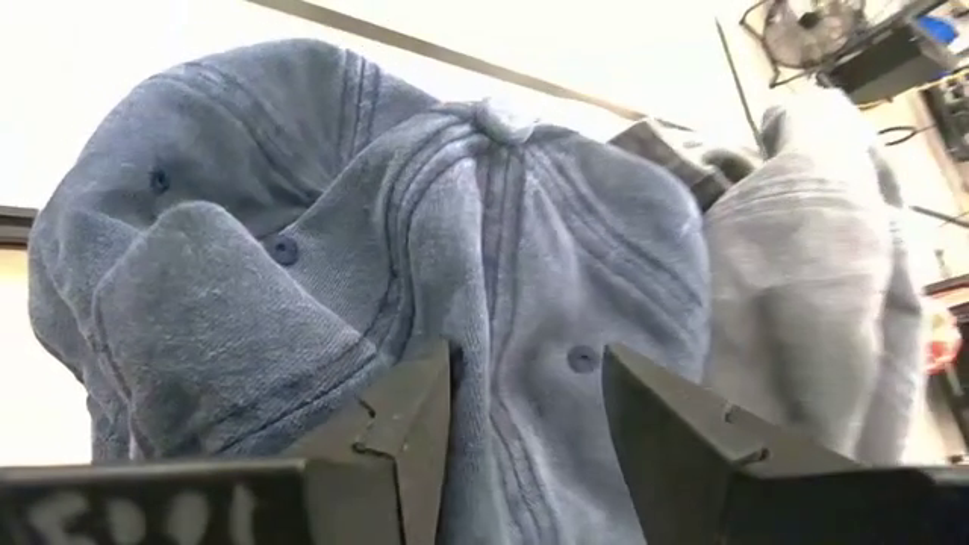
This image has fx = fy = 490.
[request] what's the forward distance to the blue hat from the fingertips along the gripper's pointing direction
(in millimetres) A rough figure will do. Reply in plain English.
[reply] Ignoring sideways offset, the blue hat is ahead of the fingertips along the gripper's axis by 7 mm.
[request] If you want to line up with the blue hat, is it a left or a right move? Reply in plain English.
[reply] With the gripper as reference, the blue hat sits to the left.
